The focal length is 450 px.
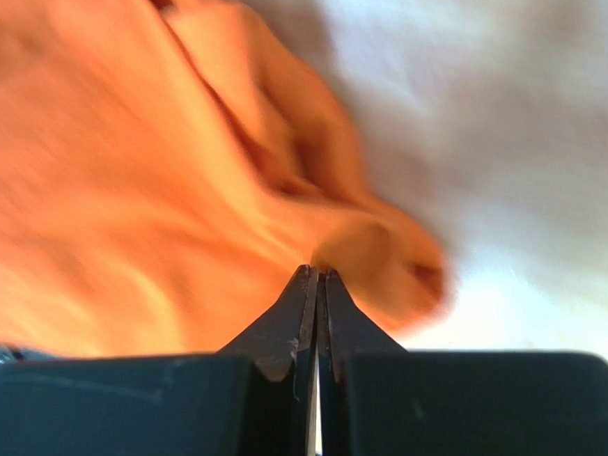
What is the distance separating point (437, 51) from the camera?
0.394 ft

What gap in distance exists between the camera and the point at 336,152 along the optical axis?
0.142 metres

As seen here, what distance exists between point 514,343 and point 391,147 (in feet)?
0.306

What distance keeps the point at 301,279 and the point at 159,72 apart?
82mm

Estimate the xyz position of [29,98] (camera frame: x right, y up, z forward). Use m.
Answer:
(-0.103, 0.049, 0.171)

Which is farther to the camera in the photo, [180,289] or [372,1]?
[180,289]

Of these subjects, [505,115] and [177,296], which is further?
[177,296]

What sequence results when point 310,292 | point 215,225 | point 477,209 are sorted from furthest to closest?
point 215,225
point 477,209
point 310,292

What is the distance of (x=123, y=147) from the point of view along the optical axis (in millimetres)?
167

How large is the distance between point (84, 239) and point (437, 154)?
0.143 metres

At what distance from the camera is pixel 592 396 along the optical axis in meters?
0.031

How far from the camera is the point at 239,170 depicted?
14.6cm

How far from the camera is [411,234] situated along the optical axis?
0.500 feet

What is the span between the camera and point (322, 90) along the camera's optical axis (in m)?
0.136

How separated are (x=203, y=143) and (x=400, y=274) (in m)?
0.081

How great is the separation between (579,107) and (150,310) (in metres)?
0.169

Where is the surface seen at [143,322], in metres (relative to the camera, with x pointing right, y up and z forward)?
(-0.068, -0.040, 0.194)

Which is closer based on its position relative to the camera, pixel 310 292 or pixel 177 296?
pixel 310 292

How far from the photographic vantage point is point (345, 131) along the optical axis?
14.1cm

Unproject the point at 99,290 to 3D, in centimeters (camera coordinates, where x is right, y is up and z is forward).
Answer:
(-8.7, -2.7, 19.5)

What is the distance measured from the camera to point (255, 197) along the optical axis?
0.485 ft

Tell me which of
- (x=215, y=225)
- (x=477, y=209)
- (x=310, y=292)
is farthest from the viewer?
(x=215, y=225)

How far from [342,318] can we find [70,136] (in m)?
0.133
